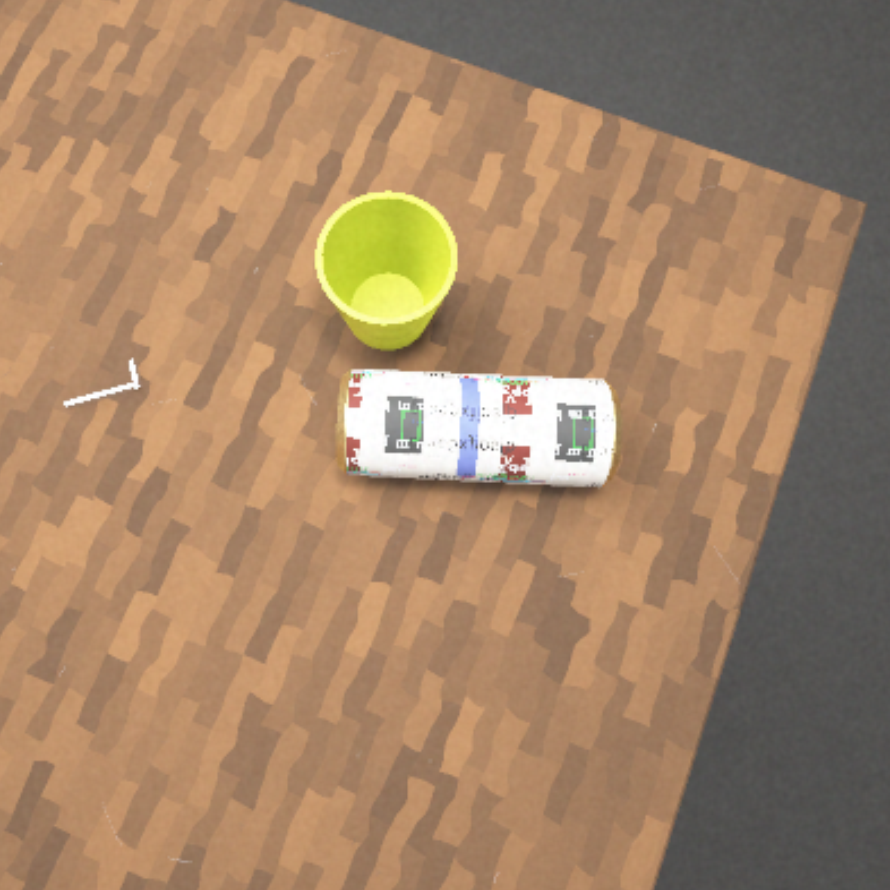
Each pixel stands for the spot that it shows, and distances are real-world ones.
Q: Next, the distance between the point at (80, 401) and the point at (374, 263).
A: ~0.175 metres
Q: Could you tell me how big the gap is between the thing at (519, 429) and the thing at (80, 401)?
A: ~0.110 metres
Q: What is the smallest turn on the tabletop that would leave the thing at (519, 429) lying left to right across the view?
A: ~2°
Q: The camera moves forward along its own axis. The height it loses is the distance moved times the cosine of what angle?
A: ~10°
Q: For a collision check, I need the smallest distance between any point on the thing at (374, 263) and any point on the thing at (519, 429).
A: ~0.015 metres
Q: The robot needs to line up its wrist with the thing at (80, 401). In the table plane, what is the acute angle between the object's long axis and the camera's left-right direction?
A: ~17°
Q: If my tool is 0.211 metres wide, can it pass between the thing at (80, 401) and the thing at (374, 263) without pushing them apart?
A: Nope
